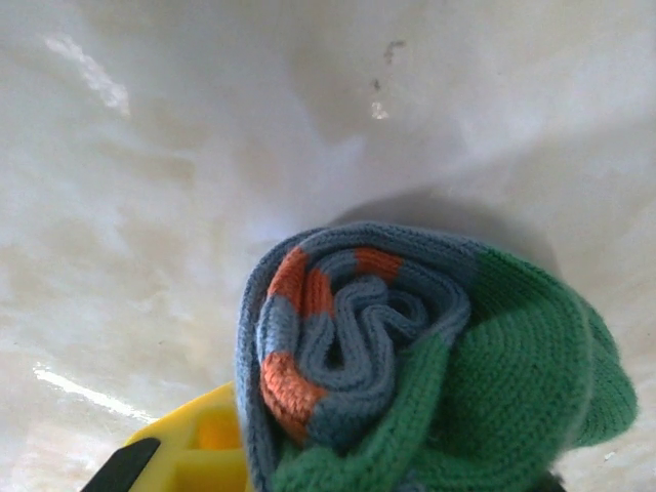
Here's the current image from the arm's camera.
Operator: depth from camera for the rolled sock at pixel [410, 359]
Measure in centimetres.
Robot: 7
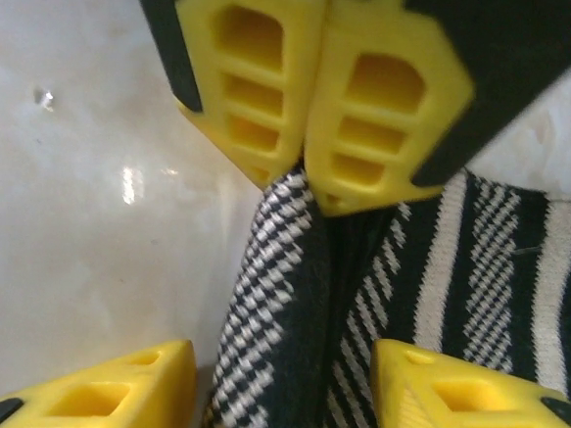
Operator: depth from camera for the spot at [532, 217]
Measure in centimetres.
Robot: 13
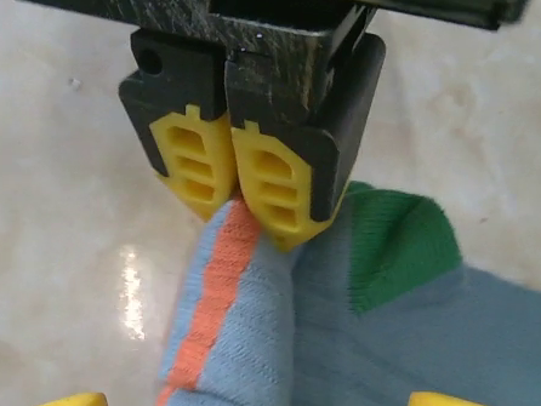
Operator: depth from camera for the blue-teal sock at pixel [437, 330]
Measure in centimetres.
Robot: 18
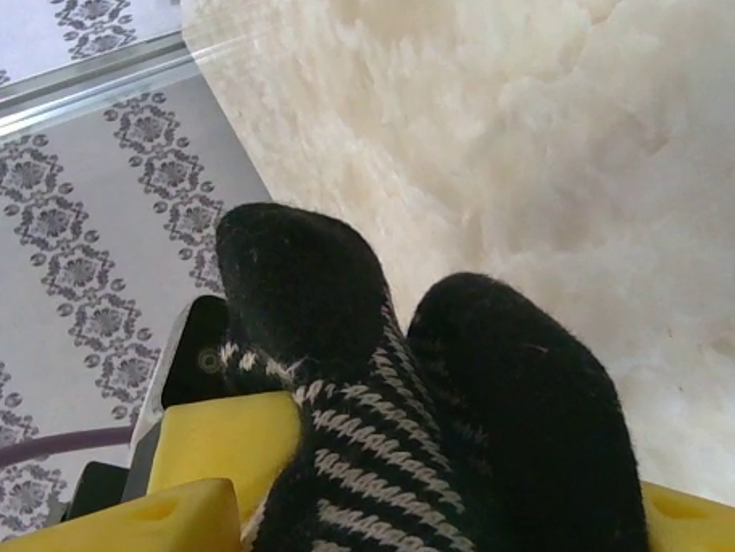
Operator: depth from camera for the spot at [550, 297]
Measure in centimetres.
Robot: 30
